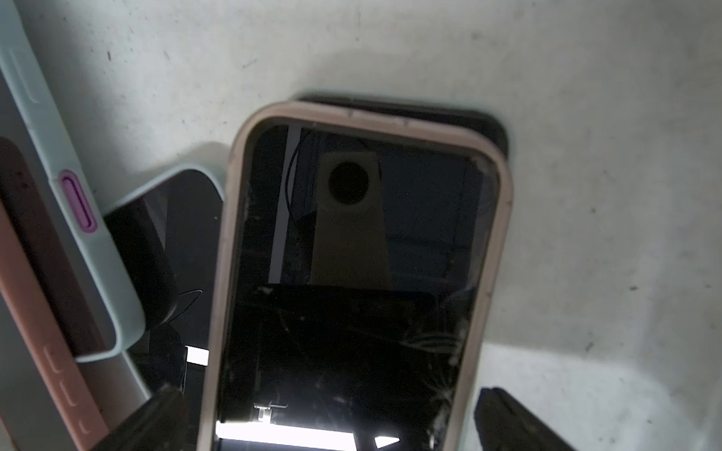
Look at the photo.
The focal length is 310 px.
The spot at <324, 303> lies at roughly 9 centimetres from the camera.
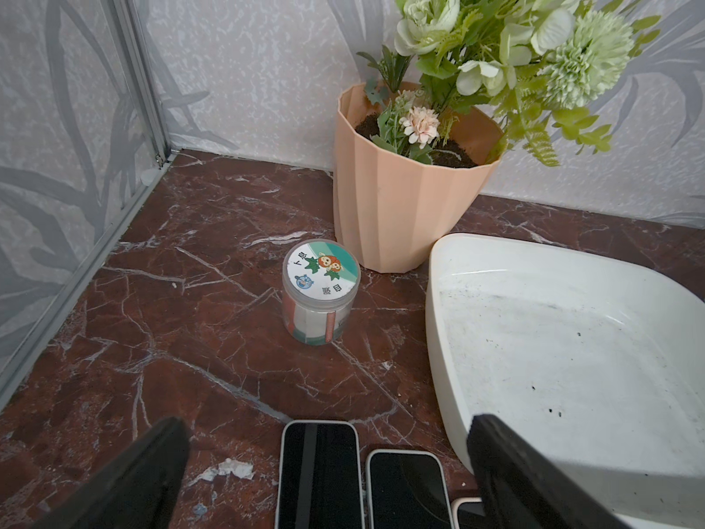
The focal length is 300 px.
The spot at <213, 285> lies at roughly 37 centimetres from the camera.
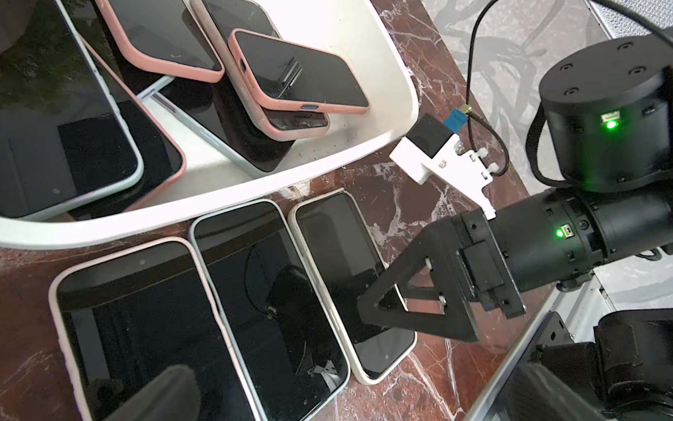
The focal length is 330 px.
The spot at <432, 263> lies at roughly 20 centimetres from the camera.
